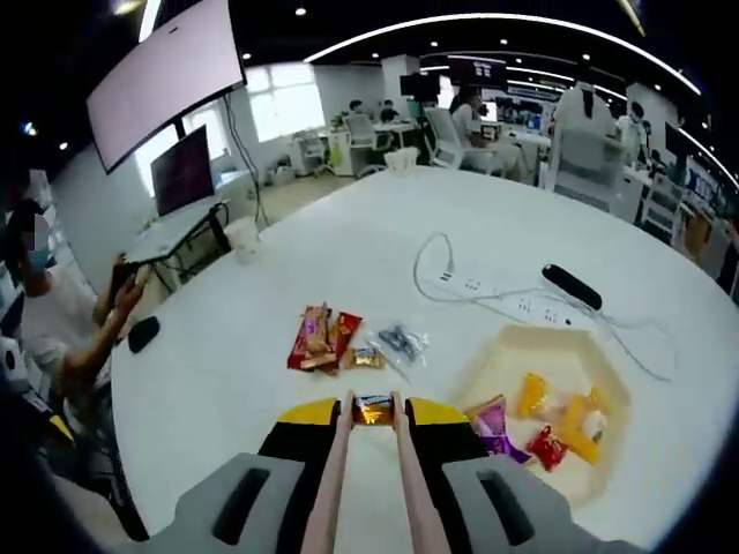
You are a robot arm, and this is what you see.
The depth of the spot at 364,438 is 20.2 cm.
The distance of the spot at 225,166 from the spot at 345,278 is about 456.8 cm.
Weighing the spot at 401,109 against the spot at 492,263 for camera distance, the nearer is the spot at 492,263.
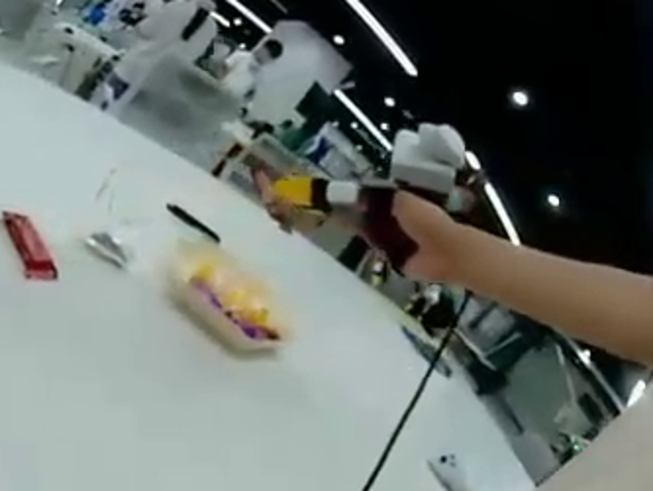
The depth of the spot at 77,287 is 35.8 cm.
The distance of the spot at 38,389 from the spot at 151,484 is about 11.1 cm.
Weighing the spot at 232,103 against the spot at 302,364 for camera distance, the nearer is the spot at 302,364.
